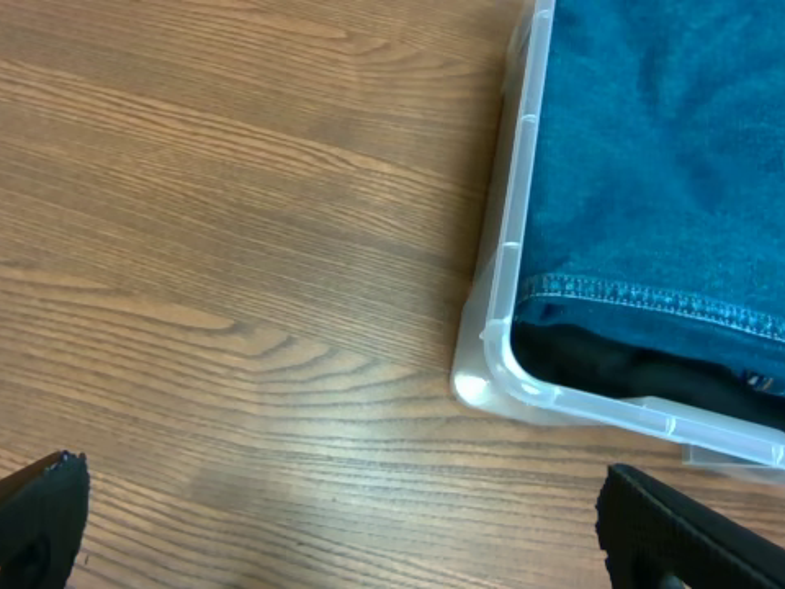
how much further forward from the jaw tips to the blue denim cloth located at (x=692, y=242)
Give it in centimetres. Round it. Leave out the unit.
20

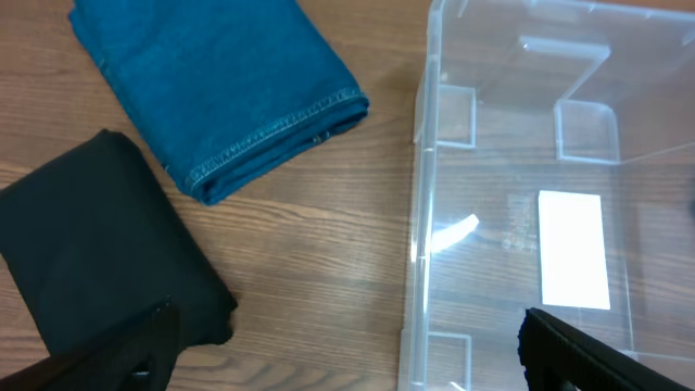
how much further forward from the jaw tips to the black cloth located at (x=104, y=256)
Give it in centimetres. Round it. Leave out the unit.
19

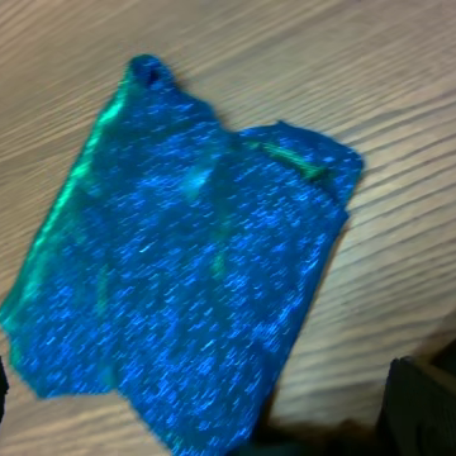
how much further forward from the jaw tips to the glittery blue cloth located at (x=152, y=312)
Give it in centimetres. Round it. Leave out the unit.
16

